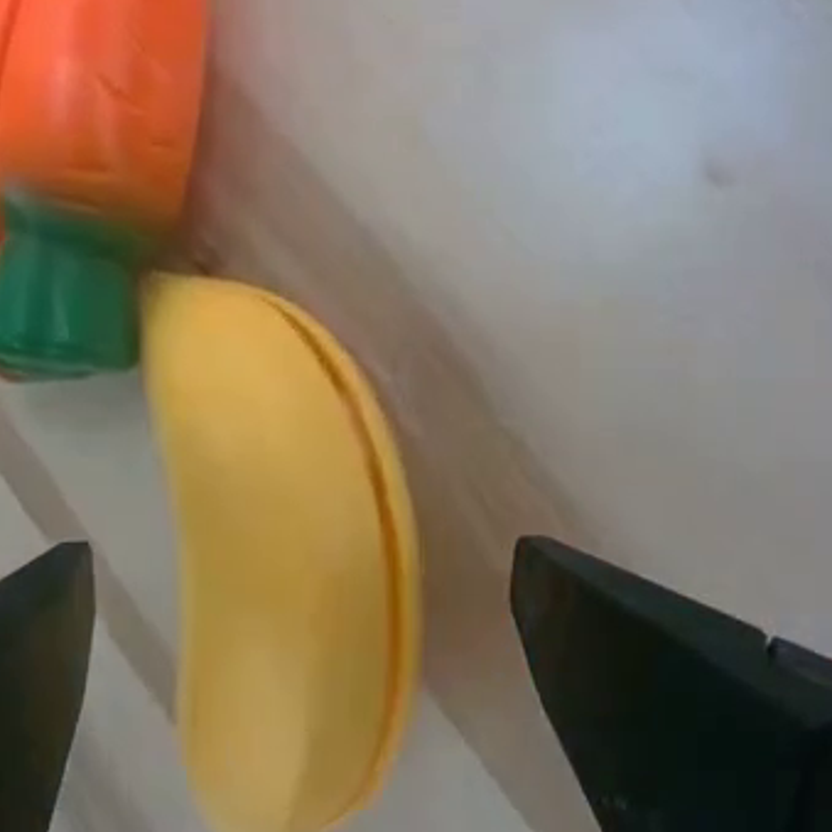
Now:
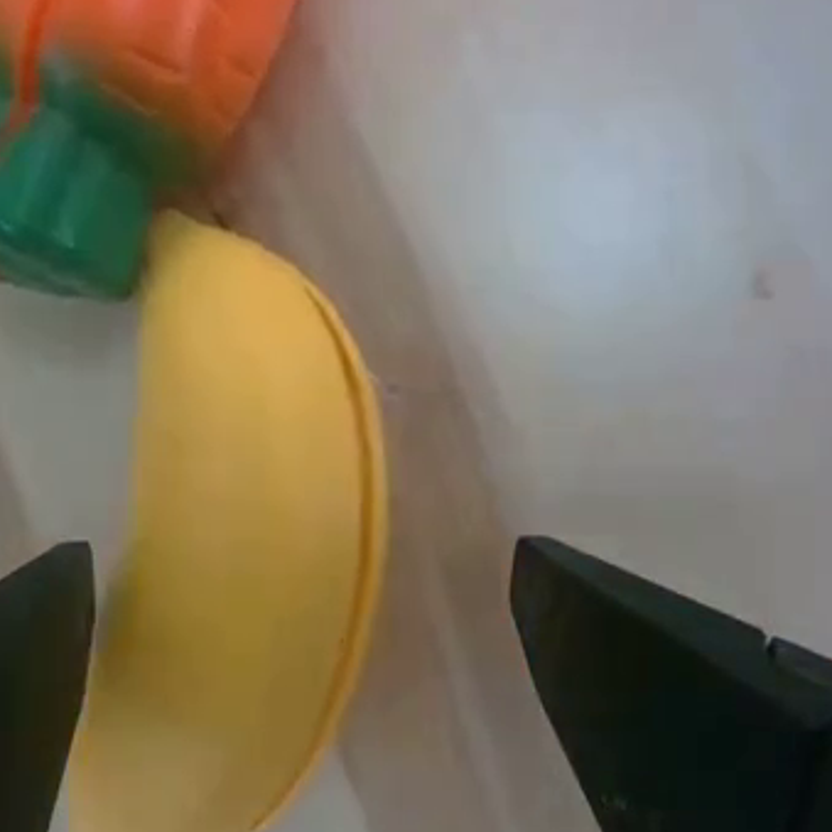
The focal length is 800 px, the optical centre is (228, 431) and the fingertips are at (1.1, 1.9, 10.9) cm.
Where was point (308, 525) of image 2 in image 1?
[334, 525]
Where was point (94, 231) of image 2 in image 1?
[82, 320]
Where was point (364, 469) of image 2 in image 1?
[370, 460]
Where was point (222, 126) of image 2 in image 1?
[167, 197]
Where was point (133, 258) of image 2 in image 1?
[126, 330]
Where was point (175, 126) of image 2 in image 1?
[124, 212]
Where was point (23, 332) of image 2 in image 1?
[65, 416]
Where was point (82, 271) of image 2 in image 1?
[85, 355]
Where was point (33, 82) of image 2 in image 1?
out of view
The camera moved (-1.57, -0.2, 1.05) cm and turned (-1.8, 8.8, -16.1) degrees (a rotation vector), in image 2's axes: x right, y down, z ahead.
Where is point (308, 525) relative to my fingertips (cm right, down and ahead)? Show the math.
Match in image 1: (334, 525)
Lens distortion: small
Without the rotation = (334, 525) rotated by (1.8, -8.8, 16.1) degrees = (186, 508)
Shift in x = 186 - 308 = -122 px
Pixels from centre = 186 - 228 = -42 px
Depth = (focal length × move right - pixels from centre × move ahead) / shift = (800 × (-1.57) - (-42) × 1.05) / (-122) = (-1256 - (-44.1)) / (-122) = -1211.9 / (-122) = 9.9 cm
Right of the camera = (x - centre x) × depth / focal length = (308 - 228) × 9.9 / 800 = 1.0 cm
Down from the camera = (y - centre y) × depth / focal length = (525 - 431) × 9.9 / 800 = 1.2 cm
From the fingertips = (right, down, depth) - fingertips = (1.0, 1.2, 9.9) - (1.1, 1.9, 10.9) = (-0.1, -0.7, -1.0) cm
If I closed now, would that point be between the fingertips? yes
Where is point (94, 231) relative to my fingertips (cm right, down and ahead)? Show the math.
Match in image 1: (82, 320)
Lens distortion: small
Without the rotation = (82, 320) rotated by (1.8, -8.8, 16.1) degrees = (-7, 234)
Shift in x = -7 - 94 = -101 px
Pixels from centre = -7 - 228 = -235 px
Depth = (focal length × move right - pixels from centre × move ahead) / shift = (800 × (-1.57) - (-235) × 1.05) / (-101) = (-1256 - (-246.75)) / (-101) = -1009.25 / (-101) = 10.0 cm
Right of the camera = (x - centre x) × depth / focal length = (94 - 228) × 10.0 / 800 = -1.7 cm
Down from the camera = (y - centre y) × depth / focal length = (231 - 431) × 10.0 / 800 = -2.5 cm
From the fingertips = (right, down, depth) - fingertips = (-1.7, -2.5, 10.0) - (1.1, 1.9, 10.9) = (-2.8, -4.4, -0.9) cm
If I closed now, would that point be between the fingertips? no
